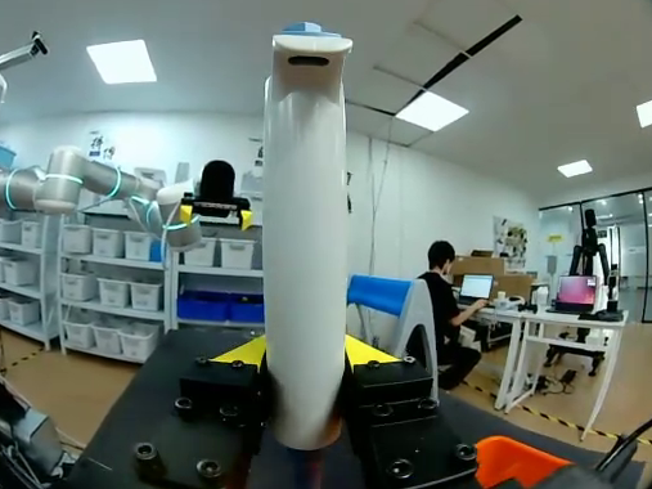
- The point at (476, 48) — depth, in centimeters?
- 141.8 centimeters.
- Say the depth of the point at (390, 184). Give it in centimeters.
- 326.6 centimeters.
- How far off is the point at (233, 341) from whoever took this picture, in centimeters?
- 87.4 centimeters.
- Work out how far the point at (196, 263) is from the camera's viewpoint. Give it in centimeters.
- 200.8 centimeters.
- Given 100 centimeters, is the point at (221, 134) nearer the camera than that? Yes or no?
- No.
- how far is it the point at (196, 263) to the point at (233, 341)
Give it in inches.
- 53.4 inches.
